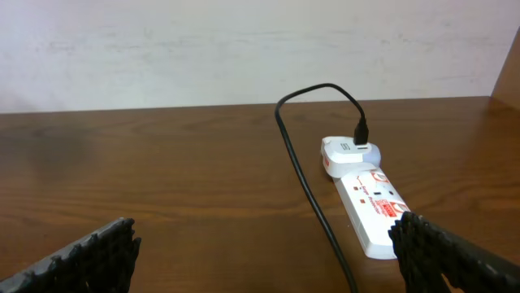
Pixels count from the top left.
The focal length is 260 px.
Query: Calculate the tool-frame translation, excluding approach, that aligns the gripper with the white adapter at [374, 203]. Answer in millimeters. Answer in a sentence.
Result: It's 133 mm to the right and 114 mm down in the gripper's frame.
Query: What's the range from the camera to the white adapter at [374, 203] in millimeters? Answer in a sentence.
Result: The white adapter at [374, 203] has a depth from the camera of 300 mm.
